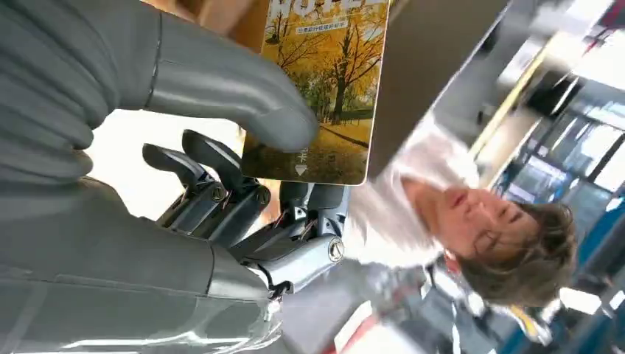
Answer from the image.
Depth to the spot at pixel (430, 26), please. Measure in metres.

0.334 m.

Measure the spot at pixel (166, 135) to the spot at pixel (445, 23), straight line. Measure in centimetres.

34.8 cm.

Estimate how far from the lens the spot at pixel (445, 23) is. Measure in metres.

0.325 m.

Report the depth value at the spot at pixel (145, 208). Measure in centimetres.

43.9 cm.

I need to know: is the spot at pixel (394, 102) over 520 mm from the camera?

No.

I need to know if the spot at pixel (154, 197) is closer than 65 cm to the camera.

Yes.

